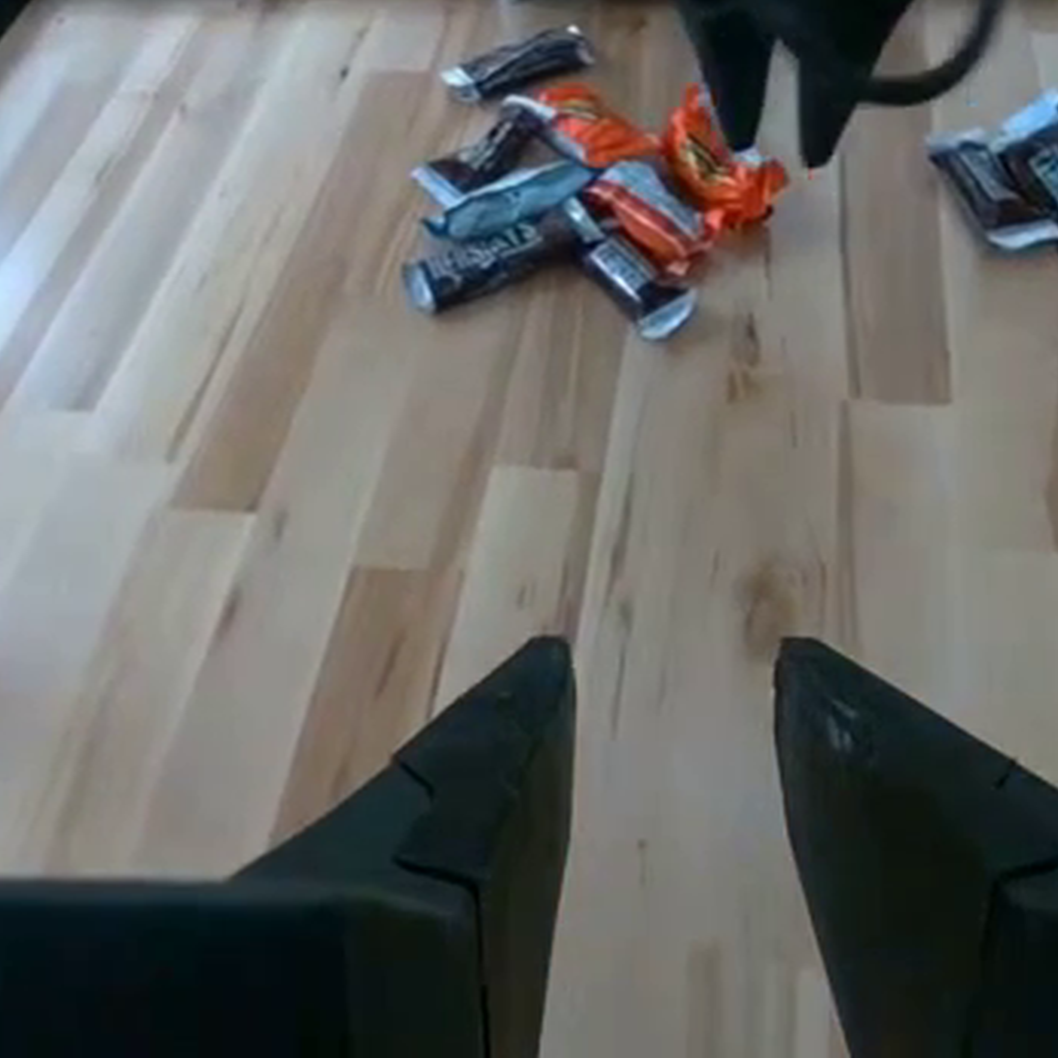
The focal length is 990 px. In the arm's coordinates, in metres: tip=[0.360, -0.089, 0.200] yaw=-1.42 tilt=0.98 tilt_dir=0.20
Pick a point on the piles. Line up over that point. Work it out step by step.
Piles: pixel (574, 196)
Where the gripper would land: (696, 1021)
Error right in the picture ≈ -0.034 m
Error up in the picture ≈ 0.335 m
Picture right, in the arm's axes = (cos(yaw), sin(yaw)) = (cos(-1.42), sin(-1.42)) = (0.150, -0.989)
Picture up, in the arm's axes = (-sin(yaw), cos(yaw)) = (0.989, 0.150)
Move = error right × picture right + error up × picture up = -0.034 × (0.150, -0.989) + 0.335 × (0.989, 0.150) = (0.326, 0.084) m
New position = tip + move = (0.360, -0.089) + (0.326, 0.084) = (0.686, -0.005) m
Length of the move = √(0.326² + 0.084²) = 0.337 m
Lined up to begin with (within 0.02 m)? 0.337 ≥ 0.02, so no
